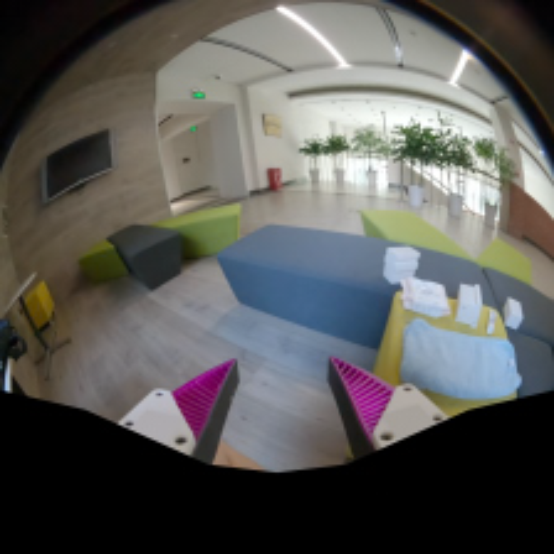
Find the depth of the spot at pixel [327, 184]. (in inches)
224.1 in

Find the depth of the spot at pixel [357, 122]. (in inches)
205.5 in

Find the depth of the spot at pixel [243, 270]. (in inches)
40.9 in

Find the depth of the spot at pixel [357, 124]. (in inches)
207.8 in

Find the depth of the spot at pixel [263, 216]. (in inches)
127.8 in

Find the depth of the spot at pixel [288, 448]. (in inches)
22.1 in

